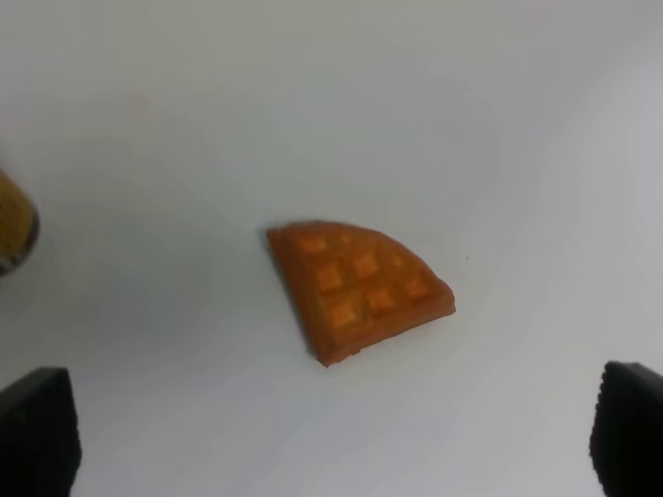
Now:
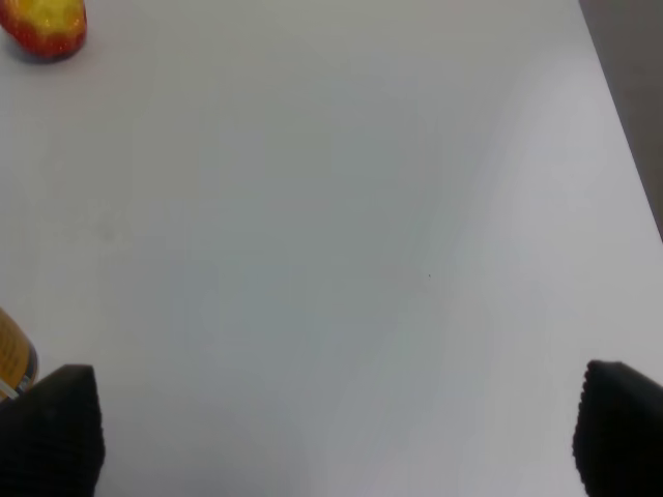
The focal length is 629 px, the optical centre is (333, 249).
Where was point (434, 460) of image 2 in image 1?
[418, 453]
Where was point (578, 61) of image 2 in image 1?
out of view
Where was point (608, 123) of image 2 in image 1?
out of view
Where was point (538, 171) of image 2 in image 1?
[613, 163]
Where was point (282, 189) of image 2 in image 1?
[334, 114]
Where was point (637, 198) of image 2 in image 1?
out of view
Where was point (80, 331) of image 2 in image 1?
[89, 226]
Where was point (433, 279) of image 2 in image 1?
[468, 260]
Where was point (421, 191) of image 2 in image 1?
[482, 154]
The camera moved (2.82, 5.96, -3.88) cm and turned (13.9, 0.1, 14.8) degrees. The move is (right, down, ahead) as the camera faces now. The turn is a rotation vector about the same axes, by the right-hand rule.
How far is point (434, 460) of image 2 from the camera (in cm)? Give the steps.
Match in image 1: (418, 453)
Lens distortion: small
Corrected for the turn = (418, 453) rotated by (-13.9, -0.1, -14.8) degrees = (502, 605)
Parallax in y = 605 - 460 = 145 px
Pixels from centre = 605 - 249 = 356 px
Depth = (focal length * move down - pixels from centre * move ahead) / parallax = (629 * 5.96 - 356 * (-3.88)) / 145 = (3748.84 - (-1381.28)) / 145 = 5130.12 / 145 = 35.4 cm
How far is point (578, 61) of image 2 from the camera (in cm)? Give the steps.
Match in image 1: out of view, so can't triangulate
Depth ~ 56.6 cm
